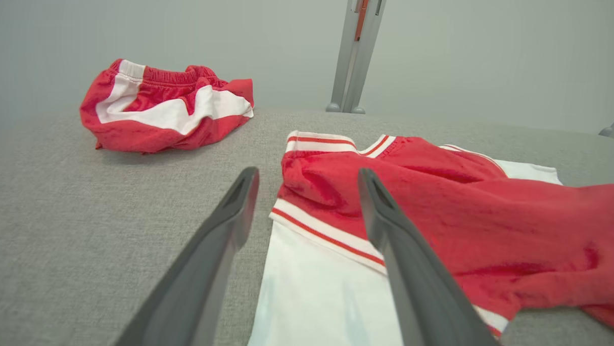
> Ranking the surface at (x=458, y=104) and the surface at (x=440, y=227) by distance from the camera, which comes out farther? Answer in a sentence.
It would be the surface at (x=458, y=104).
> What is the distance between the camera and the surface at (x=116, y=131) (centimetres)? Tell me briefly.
Close to 20.2 centimeters.
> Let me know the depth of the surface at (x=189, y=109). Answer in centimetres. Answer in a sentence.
I'd say 24.6 centimeters.
